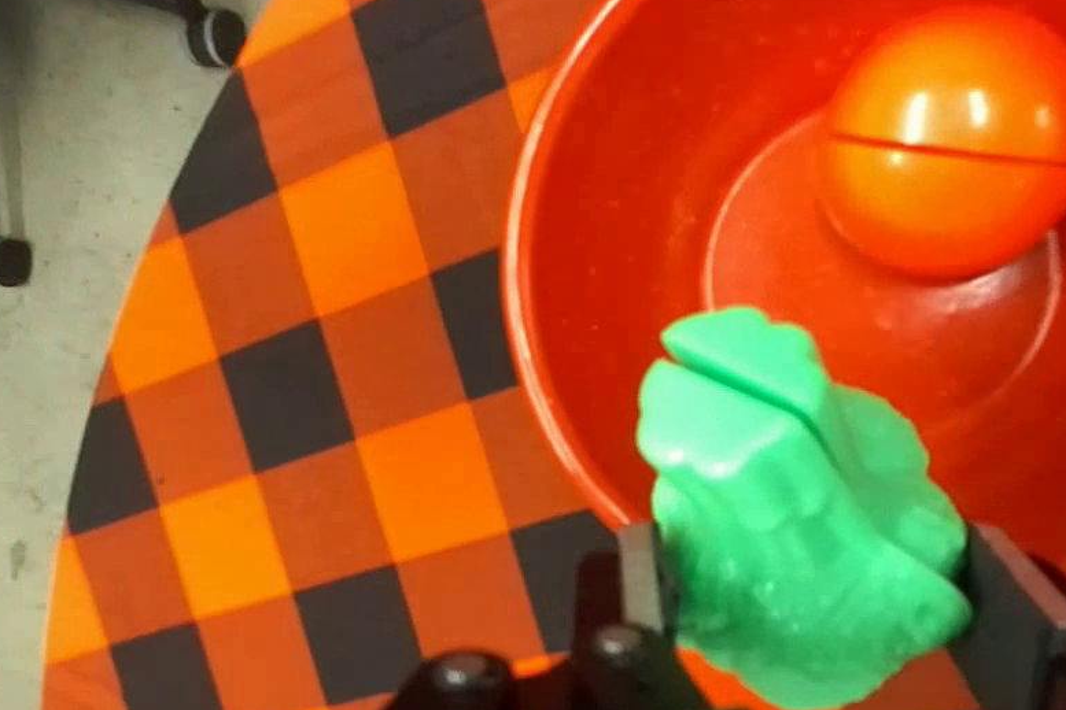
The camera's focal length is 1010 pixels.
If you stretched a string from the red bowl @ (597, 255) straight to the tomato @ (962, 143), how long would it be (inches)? 3.5
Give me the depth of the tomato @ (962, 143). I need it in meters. 0.210
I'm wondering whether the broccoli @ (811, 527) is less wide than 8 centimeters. Yes
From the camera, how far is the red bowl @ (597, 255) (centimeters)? 25.1
